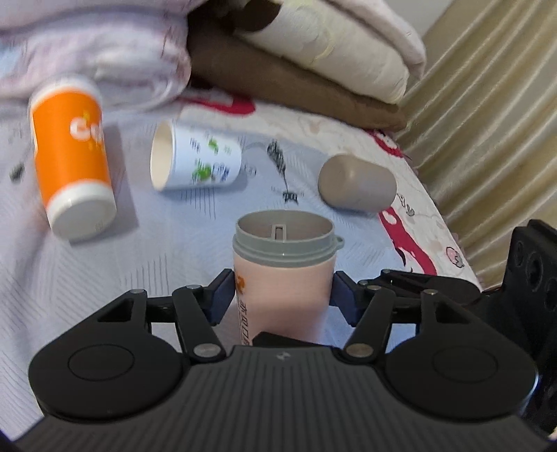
Distance between the spot at <301, 89> and the spot at <342, 60> please
(in cm)

11.1

Estimate the camera's range to the spot at <301, 89>. (in cm)

51.0

Is the spot at <441, 24> or the spot at <342, 60> the nearer one?

spot at <342, 60>

